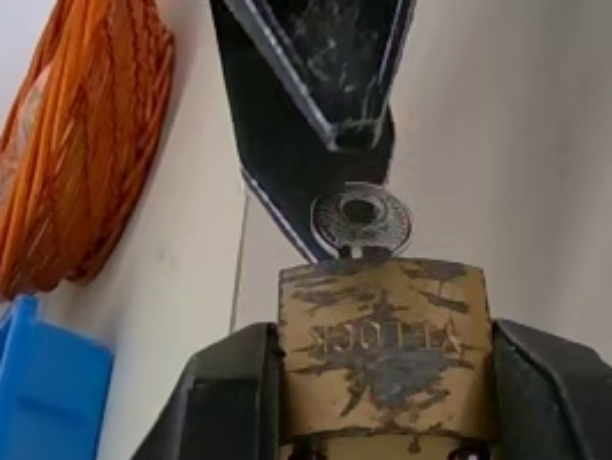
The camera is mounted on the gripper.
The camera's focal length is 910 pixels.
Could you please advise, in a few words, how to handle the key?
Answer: Turn it gently, without bending it.
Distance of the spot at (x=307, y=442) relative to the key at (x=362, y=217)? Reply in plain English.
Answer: The distance is about 0.028 metres.
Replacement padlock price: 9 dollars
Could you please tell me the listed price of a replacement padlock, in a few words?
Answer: 9 dollars
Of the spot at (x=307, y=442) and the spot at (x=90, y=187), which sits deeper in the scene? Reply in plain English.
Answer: It would be the spot at (x=90, y=187).
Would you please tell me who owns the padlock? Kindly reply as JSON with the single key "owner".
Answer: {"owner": "can't tell from the photo"}
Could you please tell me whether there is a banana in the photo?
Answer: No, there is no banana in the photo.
